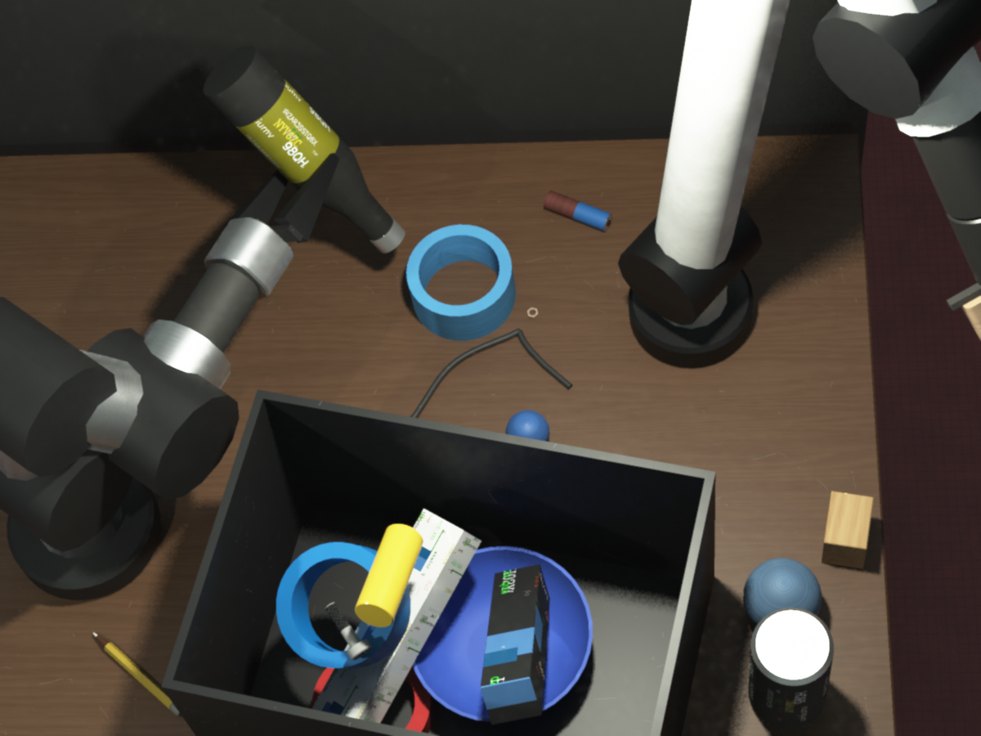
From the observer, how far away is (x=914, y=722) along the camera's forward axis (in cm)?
244.4

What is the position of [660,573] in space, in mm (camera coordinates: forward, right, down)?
(1832, 150, 181)

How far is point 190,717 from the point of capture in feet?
5.43

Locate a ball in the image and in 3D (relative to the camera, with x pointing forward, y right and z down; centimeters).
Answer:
[528, 425], at (187.0, 3.4, 5.2)

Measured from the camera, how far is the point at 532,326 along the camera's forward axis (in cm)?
196.2

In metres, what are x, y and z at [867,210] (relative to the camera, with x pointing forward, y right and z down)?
(2.770, 0.502, -0.209)

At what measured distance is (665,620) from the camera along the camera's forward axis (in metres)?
1.81

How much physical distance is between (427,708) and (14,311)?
47.9 cm

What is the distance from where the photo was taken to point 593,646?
1807 millimetres

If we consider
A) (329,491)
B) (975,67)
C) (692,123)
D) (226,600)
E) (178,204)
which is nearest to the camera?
(975,67)

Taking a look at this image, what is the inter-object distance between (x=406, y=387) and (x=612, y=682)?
13.69 inches

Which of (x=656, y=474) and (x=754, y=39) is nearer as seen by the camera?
(x=754, y=39)

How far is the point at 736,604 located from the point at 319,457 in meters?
0.39

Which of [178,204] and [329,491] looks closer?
[329,491]

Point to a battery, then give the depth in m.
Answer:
(577,210), 1.996 m

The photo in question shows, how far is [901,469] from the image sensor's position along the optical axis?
2.59 m

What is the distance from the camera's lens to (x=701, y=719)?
1771 millimetres

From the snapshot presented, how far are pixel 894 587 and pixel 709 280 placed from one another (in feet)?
2.77

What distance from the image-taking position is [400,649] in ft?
5.67
